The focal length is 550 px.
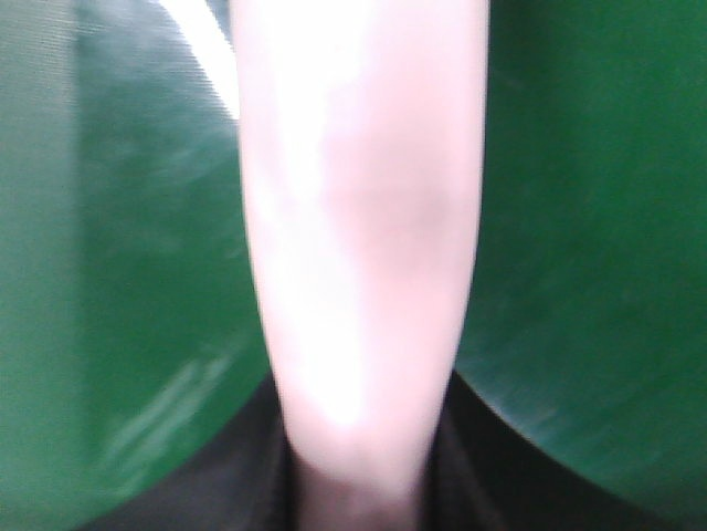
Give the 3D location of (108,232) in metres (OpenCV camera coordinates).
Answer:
(-0.084, -0.005, 0.188)

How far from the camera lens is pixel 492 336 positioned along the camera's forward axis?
191 millimetres

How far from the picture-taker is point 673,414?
195 mm

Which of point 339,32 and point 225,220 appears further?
point 225,220

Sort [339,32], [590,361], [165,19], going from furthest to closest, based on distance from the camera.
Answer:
[590,361], [165,19], [339,32]

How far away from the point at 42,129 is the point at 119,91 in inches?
1.17

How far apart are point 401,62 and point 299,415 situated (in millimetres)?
62

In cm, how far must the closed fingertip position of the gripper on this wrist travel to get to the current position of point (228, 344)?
9.0

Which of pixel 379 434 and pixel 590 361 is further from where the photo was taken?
pixel 590 361

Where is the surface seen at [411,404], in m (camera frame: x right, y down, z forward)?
(0.009, 0.025, 0.088)

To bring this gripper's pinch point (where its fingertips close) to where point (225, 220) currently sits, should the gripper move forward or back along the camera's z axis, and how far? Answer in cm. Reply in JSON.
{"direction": "forward", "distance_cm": 6.4}

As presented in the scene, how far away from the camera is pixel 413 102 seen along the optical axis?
0.078 meters

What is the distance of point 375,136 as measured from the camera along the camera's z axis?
7.7 centimetres

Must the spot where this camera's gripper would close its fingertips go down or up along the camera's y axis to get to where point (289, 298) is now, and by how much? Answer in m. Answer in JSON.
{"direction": "up", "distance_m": 0.022}

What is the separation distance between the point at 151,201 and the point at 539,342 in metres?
0.141

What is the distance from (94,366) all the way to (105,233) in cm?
5.2

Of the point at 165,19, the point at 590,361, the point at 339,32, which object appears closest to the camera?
the point at 339,32

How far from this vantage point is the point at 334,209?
79mm

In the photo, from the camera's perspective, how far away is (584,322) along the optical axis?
0.187 m

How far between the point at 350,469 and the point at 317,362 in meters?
0.019

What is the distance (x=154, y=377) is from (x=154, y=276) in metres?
0.040

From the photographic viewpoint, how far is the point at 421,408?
0.321ft

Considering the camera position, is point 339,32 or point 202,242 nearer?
point 339,32

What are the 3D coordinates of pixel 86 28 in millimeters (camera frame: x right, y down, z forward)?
(-83, -68, 170)

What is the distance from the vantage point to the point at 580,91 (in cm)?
16.7

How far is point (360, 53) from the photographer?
0.242 feet

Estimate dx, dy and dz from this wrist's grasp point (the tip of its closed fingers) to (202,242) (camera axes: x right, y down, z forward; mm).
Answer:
(-52, -32, 67)
